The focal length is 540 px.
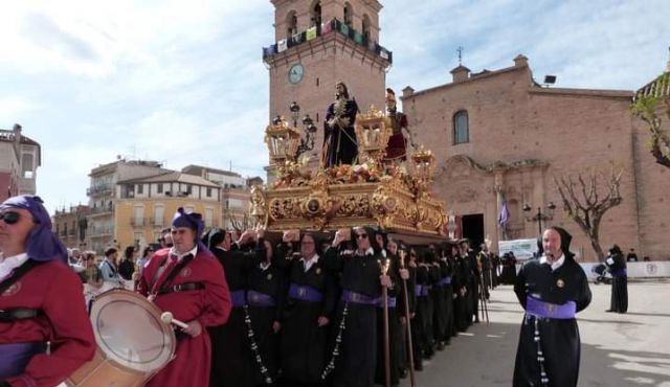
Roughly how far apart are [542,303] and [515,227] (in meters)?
29.8

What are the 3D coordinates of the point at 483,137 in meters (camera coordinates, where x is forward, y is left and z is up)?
(35.84, -9.85, 3.73)

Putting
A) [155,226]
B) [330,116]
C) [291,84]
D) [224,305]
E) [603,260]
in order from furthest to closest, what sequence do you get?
[155,226] → [291,84] → [603,260] → [330,116] → [224,305]

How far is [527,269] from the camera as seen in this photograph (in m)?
5.44

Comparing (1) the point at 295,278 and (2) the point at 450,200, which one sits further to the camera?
(2) the point at 450,200

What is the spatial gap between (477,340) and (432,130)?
29.2 metres

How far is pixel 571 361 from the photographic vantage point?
16.4ft

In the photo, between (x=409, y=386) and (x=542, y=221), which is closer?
(x=409, y=386)

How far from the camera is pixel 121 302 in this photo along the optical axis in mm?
3521

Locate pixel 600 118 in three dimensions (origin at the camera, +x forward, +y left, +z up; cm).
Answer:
(3180, -1566, 442)

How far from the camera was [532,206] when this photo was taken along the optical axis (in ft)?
109

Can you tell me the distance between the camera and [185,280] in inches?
165

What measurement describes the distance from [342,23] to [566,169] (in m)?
18.7

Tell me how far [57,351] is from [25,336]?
0.19 metres

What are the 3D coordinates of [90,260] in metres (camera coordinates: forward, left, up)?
(10.76, 4.88, -1.35)

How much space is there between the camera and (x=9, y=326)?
104 inches

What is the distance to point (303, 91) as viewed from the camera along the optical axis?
40.2 metres

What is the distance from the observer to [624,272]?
45.3 feet

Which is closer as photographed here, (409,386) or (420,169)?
(409,386)

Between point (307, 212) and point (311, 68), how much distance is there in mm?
34001

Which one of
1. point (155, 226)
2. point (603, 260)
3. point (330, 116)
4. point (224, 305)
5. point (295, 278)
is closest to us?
point (224, 305)

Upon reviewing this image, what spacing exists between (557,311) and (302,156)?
5.29 m

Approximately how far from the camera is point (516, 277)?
18.5 feet
